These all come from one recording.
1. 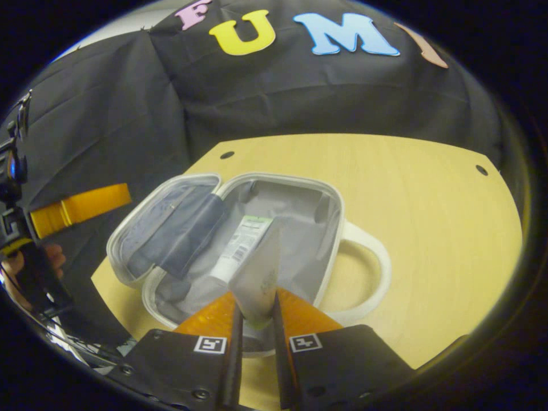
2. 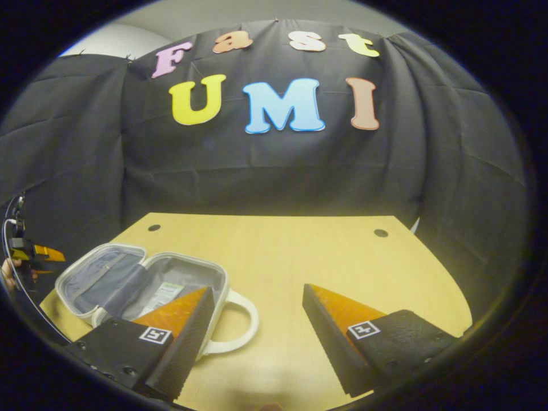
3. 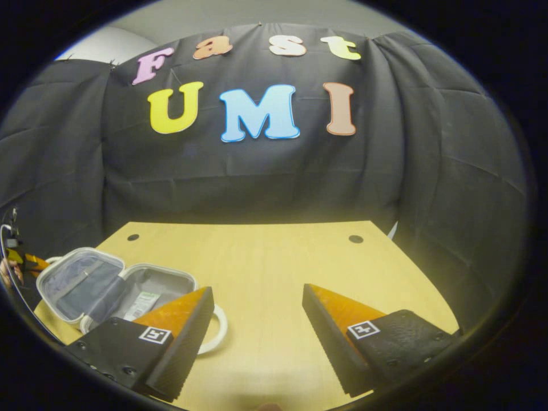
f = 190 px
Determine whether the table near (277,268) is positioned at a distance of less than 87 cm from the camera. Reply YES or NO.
YES
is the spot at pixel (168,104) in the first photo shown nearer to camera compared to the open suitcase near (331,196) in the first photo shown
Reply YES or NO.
NO
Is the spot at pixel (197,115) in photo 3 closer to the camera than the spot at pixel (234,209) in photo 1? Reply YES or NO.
NO
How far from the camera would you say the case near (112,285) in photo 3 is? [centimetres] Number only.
24.4
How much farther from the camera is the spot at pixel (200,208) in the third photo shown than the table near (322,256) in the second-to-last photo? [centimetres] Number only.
35.9
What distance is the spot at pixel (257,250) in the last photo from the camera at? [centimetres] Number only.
55.2
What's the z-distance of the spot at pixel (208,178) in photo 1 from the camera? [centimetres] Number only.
35.9
